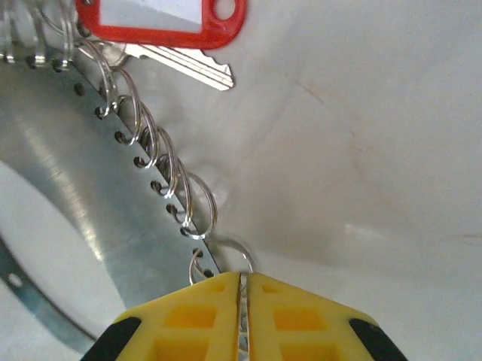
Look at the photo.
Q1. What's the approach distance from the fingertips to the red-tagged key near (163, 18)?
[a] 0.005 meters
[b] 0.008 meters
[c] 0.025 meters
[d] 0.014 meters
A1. [c]

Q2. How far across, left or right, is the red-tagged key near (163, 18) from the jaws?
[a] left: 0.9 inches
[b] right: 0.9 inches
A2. [a]

